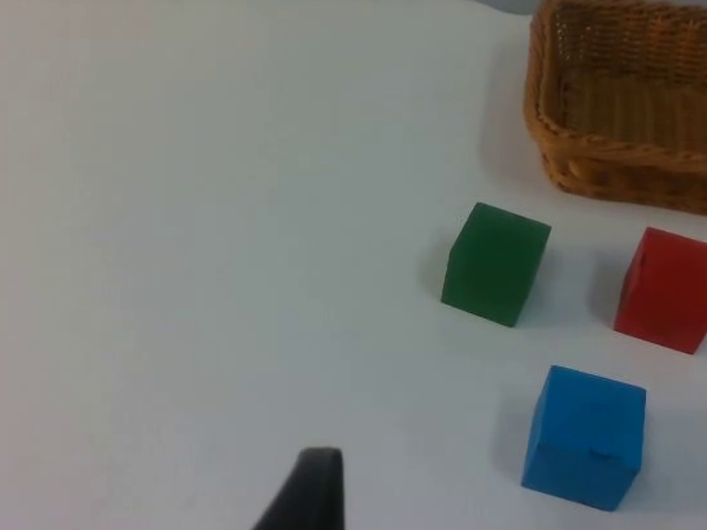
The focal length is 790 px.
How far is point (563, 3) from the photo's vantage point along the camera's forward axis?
0.635m

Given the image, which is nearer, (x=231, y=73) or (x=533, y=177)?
(x=533, y=177)

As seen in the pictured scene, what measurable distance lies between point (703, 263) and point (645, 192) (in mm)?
101

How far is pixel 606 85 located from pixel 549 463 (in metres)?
0.367

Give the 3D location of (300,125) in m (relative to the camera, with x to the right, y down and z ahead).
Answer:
(-0.041, -0.109, 0.624)

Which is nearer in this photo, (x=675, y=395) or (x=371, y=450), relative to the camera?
(x=371, y=450)

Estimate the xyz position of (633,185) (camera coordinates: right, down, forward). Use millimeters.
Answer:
(193, -55, 552)

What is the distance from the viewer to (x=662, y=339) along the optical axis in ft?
1.599

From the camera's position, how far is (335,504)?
0.097 m

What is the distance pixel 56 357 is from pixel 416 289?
0.730 ft

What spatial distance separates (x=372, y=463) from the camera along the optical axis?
1.418ft

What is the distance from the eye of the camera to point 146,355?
1.556 ft

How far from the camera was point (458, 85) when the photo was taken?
0.666m

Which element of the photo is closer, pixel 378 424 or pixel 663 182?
pixel 378 424

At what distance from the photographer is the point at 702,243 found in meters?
0.483

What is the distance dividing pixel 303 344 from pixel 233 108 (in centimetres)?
23.8

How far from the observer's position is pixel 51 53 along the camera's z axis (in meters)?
0.674
